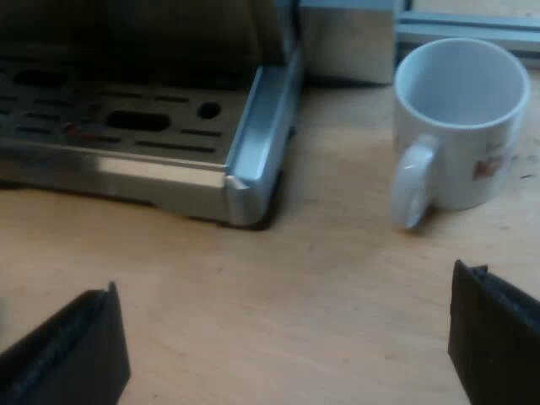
A ruler laid along the white mug would read about 118 millimeters.
In camera coordinates, the white mug has a depth of 303 millimeters.
The true width of the white mug is 75 millimeters.
